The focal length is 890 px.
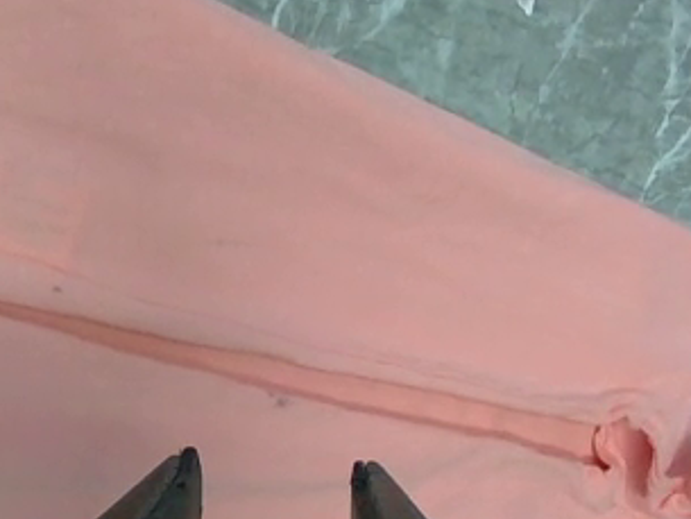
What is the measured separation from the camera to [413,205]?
346 millimetres

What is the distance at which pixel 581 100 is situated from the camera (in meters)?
0.39

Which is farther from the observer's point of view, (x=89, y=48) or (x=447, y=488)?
(x=447, y=488)

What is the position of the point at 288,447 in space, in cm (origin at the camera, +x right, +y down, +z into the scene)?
(-2.1, 7.0, 32.2)

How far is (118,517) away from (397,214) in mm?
242

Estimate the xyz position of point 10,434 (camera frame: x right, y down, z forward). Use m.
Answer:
(-0.104, 0.054, 0.268)

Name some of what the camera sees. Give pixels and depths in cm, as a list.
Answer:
- pucker (642, 454): 42.0 cm
- shirt (41, 232): 27.1 cm

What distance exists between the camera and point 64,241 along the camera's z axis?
275 millimetres

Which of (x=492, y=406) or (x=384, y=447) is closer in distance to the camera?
(x=384, y=447)

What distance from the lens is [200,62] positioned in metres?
0.30

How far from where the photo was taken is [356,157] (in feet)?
1.09

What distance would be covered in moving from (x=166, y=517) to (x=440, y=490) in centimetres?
26.4

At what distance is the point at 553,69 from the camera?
0.38 metres

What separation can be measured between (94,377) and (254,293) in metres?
0.06

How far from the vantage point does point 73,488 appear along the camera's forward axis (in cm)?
27.9

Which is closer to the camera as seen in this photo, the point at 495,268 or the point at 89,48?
the point at 89,48

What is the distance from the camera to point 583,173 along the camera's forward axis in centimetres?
39.5
